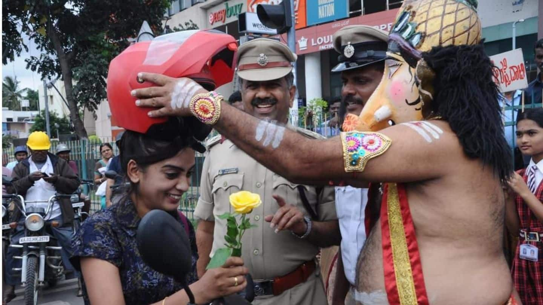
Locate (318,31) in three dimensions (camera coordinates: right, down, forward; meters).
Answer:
(1.85, -4.77, 19.27)

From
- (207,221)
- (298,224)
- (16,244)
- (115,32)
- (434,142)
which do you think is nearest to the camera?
(434,142)

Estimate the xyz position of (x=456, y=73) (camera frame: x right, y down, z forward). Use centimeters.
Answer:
(69, -30, 184)

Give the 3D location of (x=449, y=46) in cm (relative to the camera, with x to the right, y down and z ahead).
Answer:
(69, -41, 189)

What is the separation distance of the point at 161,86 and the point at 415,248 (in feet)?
3.67

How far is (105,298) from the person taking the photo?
170 cm

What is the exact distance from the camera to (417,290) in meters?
1.84

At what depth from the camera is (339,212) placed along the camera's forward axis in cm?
281

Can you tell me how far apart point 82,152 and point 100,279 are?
1089 cm

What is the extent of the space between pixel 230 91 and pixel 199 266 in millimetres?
1166

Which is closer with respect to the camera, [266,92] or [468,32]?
[468,32]

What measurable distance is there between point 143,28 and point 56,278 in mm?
6164

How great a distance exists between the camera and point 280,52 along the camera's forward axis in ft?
10.1

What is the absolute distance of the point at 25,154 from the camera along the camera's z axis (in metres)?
9.25

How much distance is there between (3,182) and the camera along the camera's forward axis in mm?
6605

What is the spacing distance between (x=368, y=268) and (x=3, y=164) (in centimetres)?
1264

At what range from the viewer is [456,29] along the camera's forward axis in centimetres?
196

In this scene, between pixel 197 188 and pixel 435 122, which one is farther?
pixel 197 188

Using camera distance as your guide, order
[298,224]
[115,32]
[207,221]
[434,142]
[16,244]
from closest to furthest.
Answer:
[434,142], [298,224], [207,221], [16,244], [115,32]

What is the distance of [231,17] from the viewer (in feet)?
78.9

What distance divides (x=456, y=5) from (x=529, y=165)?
2.37 m

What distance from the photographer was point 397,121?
2.09m

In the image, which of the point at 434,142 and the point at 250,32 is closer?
the point at 434,142
